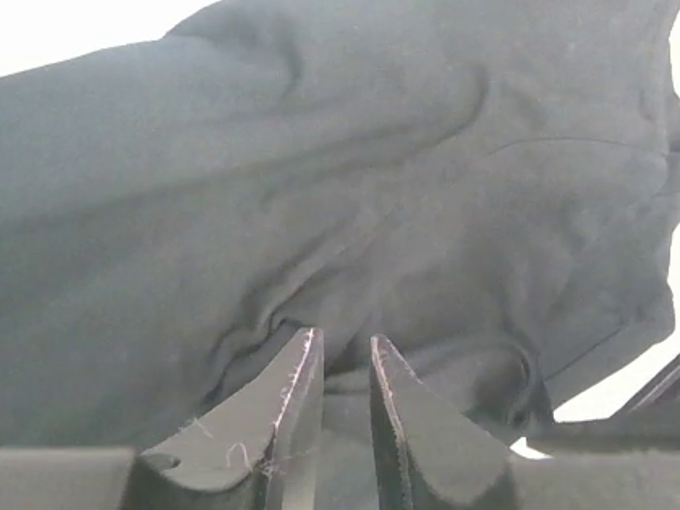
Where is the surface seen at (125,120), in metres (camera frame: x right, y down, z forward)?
(-0.058, -0.036, 0.171)

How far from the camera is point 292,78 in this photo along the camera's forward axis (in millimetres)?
191

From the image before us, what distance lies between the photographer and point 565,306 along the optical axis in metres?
0.332

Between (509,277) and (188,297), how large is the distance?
0.144 m

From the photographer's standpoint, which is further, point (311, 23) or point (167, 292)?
point (167, 292)

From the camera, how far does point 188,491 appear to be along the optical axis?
0.041 metres

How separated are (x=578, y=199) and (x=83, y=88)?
0.206m

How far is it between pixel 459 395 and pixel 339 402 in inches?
2.23

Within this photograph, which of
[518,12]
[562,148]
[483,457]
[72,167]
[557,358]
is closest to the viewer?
[483,457]

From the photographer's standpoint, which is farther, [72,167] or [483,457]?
[72,167]

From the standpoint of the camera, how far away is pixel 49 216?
0.174 m

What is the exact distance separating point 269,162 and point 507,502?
17.3cm

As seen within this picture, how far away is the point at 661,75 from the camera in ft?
0.949

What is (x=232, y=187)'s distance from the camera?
0.206m

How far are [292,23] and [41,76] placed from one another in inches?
2.80

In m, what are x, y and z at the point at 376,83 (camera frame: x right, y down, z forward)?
(0.012, -0.055, 0.204)

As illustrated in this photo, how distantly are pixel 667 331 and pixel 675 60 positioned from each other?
150mm

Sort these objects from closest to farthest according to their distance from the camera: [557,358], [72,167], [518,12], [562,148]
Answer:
[72,167], [518,12], [562,148], [557,358]

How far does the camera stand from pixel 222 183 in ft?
0.652

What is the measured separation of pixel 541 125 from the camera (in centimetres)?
25.5

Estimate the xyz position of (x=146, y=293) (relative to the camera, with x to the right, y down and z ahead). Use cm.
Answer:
(-6.4, 1.3, 21.0)

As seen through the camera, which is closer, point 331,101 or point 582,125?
point 331,101

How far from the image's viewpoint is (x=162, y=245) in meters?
0.208
